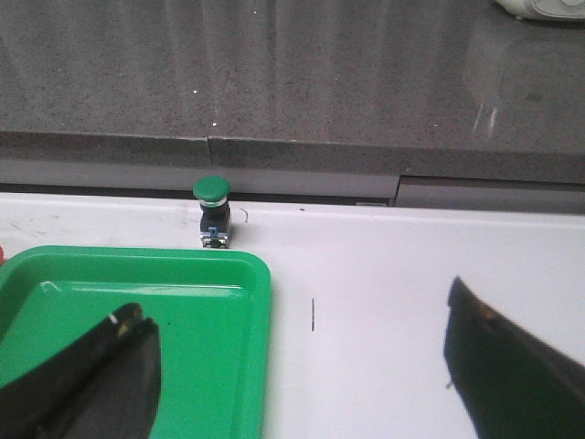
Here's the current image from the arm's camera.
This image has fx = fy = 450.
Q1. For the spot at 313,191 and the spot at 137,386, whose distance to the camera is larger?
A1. the spot at 313,191

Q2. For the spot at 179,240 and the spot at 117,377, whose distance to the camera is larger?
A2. the spot at 179,240

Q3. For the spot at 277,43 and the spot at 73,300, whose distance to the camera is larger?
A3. the spot at 277,43

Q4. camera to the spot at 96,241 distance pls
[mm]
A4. Maybe 513 millimetres.

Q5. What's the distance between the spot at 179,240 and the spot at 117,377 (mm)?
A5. ~434 millimetres

